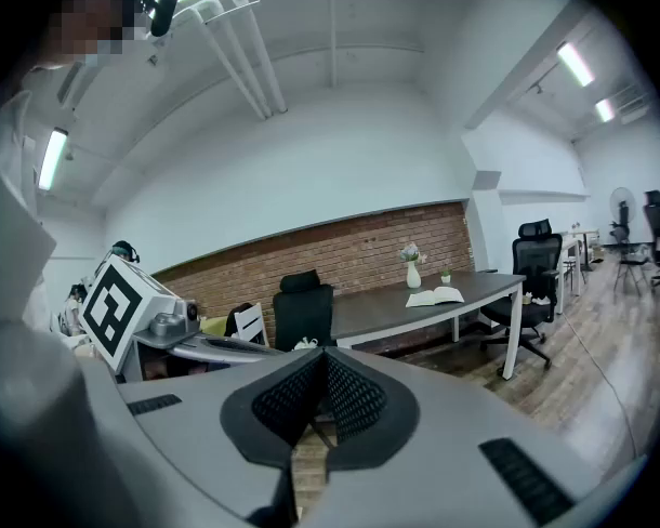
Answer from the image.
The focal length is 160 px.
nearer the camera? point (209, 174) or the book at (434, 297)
the book at (434, 297)
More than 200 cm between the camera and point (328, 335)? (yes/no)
no
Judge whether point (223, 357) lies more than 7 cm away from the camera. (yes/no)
yes
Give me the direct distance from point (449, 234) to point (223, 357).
~189.4 cm
